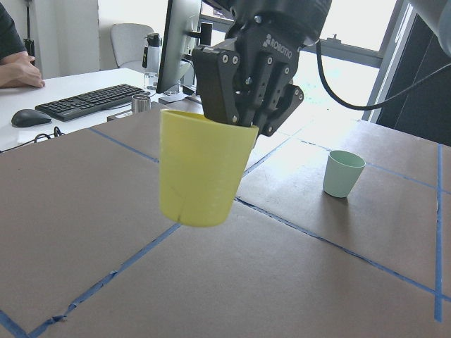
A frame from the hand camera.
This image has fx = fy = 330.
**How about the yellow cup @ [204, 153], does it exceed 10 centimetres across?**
No

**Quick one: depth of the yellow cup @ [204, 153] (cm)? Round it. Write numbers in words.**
Twenty-five centimetres

